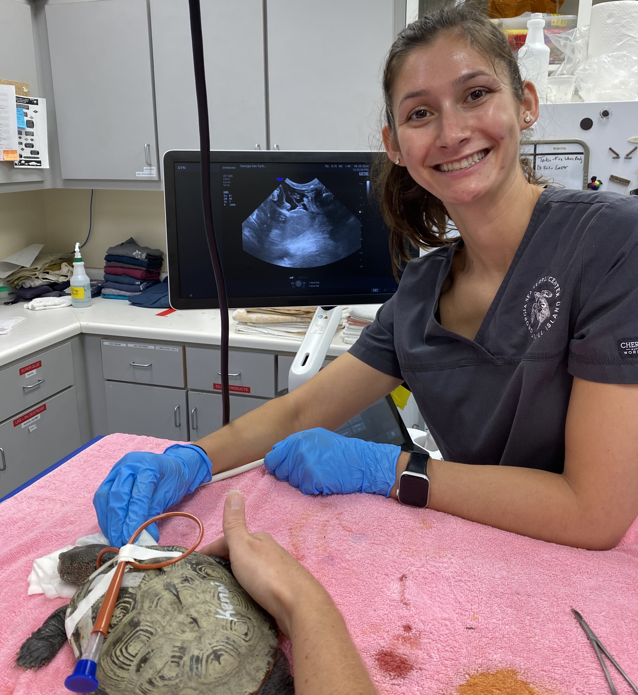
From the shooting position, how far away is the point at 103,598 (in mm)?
648

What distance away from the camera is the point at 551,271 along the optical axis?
3.17 ft

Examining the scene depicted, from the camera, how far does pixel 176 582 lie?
67 cm

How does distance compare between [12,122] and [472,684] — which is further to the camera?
[12,122]

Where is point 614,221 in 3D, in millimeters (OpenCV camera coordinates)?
(460, -196, 909)

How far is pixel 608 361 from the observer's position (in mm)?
838

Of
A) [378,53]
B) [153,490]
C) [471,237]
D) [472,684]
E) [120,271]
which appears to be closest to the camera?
[472,684]

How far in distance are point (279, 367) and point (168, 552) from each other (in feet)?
5.35

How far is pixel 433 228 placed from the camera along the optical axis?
1318mm

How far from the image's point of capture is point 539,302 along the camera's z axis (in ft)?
3.18

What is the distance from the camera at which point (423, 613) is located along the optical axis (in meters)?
0.72

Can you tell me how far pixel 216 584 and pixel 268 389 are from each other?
171 centimetres

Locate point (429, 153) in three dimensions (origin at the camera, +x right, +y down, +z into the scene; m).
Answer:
(0.20, -0.34, 1.04)

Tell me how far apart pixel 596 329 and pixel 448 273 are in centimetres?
38

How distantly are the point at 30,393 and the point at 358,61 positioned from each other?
1.91 m

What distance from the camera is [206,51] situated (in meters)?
2.56

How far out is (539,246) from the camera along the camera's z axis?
3.27 ft

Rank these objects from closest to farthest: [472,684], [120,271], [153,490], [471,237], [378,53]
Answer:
[472,684] → [153,490] → [471,237] → [378,53] → [120,271]

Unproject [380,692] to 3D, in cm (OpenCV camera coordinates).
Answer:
(6, 36, 60)

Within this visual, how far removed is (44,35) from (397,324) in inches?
99.8

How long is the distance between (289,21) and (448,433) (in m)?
2.05

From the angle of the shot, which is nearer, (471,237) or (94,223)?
(471,237)
